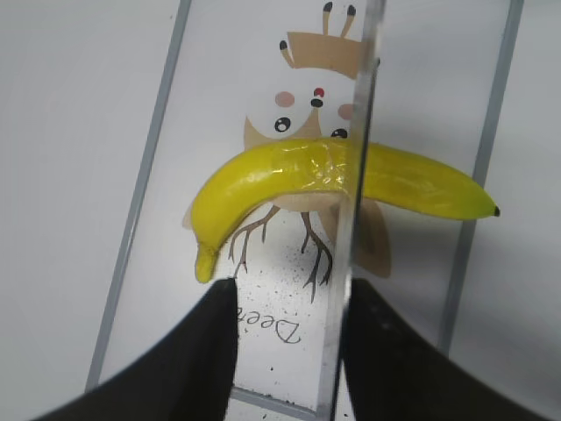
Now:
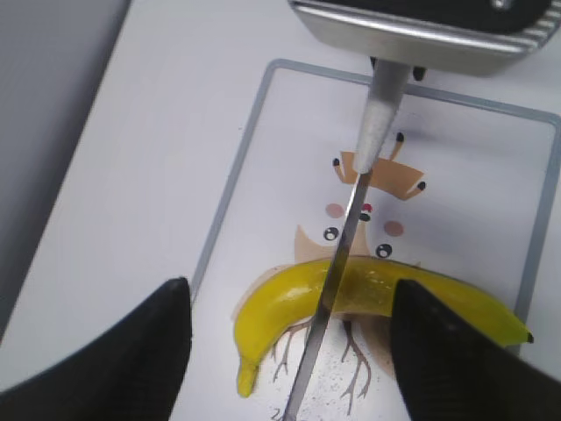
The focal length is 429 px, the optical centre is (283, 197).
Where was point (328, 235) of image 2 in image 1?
[279, 126]
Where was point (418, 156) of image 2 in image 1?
[371, 30]
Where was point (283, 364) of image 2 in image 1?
[242, 263]
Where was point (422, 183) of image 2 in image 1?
[377, 60]
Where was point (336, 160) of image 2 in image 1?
[282, 42]
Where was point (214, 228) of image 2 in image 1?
[153, 129]
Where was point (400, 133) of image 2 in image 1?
[351, 6]
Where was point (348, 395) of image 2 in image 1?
[310, 284]
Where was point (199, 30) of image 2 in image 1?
out of view
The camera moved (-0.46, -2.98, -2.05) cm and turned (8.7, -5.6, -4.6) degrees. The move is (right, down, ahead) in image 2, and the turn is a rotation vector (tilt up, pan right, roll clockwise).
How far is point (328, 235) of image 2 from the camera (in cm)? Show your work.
In image 1: (279, 126)
Lens distortion: small
Without the rotation = (279, 126) rotated by (-8.7, 5.6, 4.6) degrees = (324, 193)
Disparity in y = 193 - 235 = -42 px
Pixels from centre = 193 - 197 = -4 px
Depth = (focal length * move down - pixels from centre * move ahead) / disparity = (429 * (-2.98) - (-4) * (-2.05)) / (-42) = (-1278.42 - 8.2) / (-42) = -1286.62 / (-42) = 30.6 cm
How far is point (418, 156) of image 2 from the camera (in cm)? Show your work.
In image 1: (371, 30)
Lens distortion: small
Without the rotation = (371, 30) rotated by (-8.7, 5.6, 4.6) degrees = (421, 107)
Disparity in y = 107 - 156 = -49 px
Pixels from centre = 107 - 197 = -90 px
Depth = (focal length * move down - pixels from centre * move ahead) / disparity = (429 * (-2.98) - (-90) * (-2.05)) / (-49) = (-1278.42 - 184.5) / (-49) = -1462.92 / (-49) = 29.9 cm
